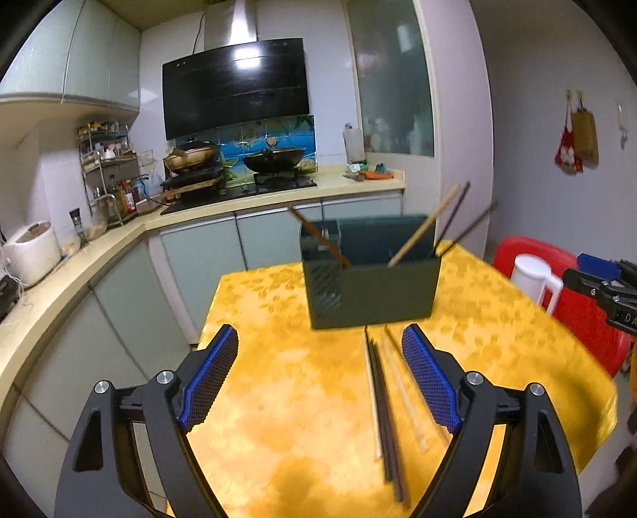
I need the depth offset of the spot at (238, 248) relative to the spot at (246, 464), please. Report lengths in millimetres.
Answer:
826
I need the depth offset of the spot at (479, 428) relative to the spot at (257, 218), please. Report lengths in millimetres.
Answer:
-936
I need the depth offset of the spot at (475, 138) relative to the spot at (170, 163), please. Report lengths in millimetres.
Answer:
-246
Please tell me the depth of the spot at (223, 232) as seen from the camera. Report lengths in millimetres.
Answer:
976
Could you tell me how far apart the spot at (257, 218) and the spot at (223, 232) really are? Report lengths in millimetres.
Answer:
155
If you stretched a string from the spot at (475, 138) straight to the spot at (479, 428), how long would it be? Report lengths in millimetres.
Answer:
1034
